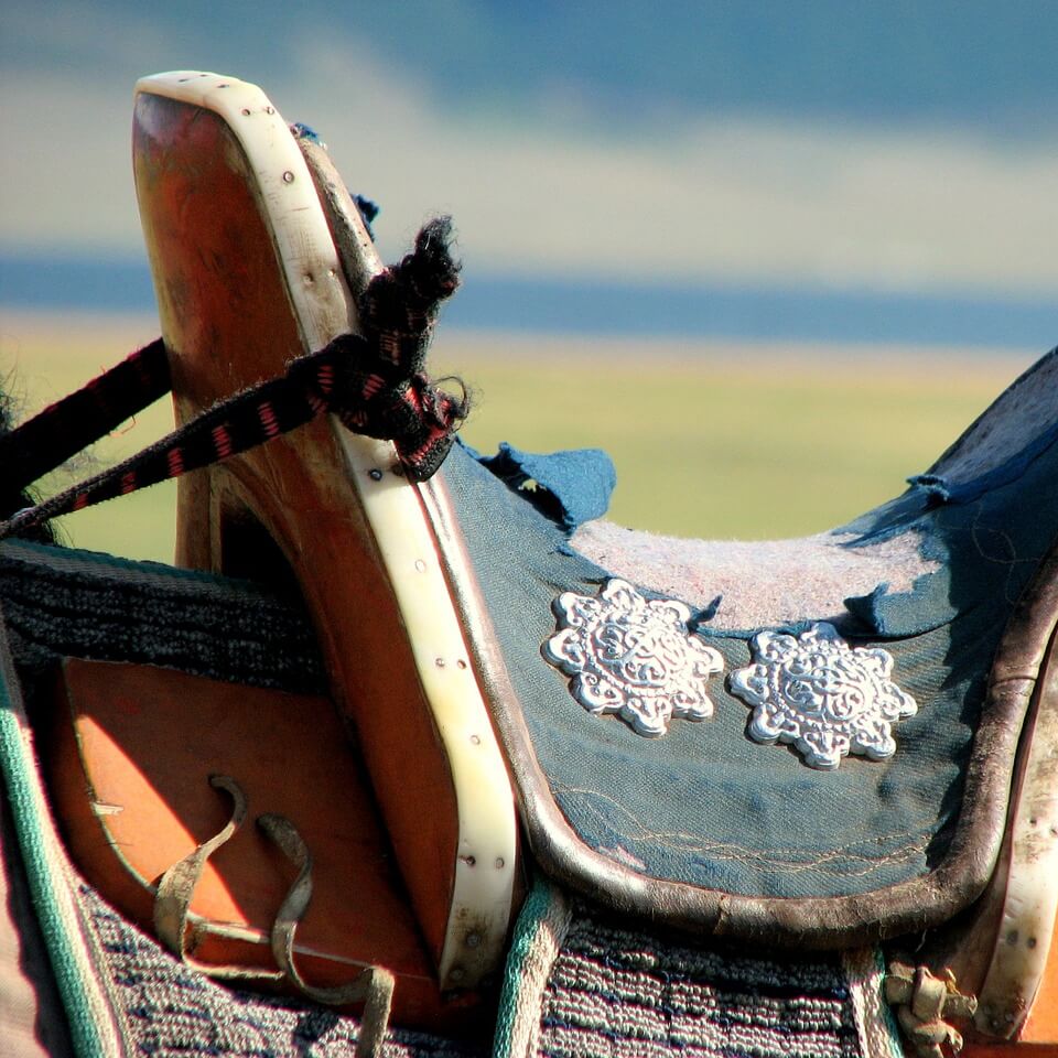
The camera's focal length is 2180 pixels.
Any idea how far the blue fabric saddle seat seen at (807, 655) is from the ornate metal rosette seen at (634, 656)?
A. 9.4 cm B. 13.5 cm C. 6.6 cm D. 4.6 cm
C
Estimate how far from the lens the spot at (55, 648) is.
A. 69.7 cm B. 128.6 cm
A
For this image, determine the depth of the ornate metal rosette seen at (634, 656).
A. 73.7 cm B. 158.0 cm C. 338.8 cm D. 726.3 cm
A
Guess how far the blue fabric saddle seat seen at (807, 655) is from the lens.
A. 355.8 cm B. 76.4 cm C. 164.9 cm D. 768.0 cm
B
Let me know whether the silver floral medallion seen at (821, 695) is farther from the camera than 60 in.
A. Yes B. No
B
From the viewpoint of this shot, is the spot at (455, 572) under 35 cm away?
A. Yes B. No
B
